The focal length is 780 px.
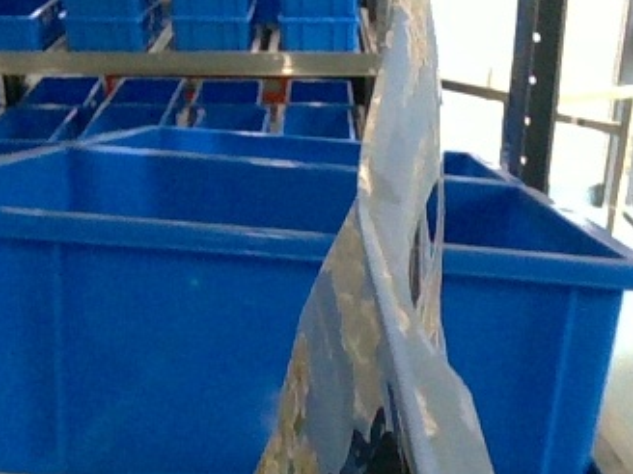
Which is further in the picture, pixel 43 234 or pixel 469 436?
pixel 43 234

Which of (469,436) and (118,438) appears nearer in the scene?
(469,436)

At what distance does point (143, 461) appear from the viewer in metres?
0.454

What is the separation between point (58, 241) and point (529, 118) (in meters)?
0.602

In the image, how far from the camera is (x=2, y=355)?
446 millimetres

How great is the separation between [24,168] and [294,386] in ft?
1.984

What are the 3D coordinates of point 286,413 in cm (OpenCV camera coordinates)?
(-0.5, 3.3, 14.5)

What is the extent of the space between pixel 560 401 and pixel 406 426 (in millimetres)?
389

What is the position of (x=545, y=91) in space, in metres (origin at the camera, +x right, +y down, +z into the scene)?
(0.257, -0.163, 0.866)

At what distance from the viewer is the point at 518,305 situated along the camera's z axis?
42.5 centimetres

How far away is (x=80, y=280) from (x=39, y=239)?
0.100 ft

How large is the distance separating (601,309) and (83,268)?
0.287 meters

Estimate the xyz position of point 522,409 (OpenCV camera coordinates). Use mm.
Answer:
(120, 101, 441)

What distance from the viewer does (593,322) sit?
16.80 inches

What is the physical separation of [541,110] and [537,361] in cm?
50.4

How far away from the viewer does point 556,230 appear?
56.9cm

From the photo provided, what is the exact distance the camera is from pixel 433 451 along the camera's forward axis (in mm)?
77

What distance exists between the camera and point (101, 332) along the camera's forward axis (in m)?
0.437

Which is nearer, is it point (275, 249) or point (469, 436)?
point (469, 436)

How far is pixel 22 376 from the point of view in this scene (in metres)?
0.449

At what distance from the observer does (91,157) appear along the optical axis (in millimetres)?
777
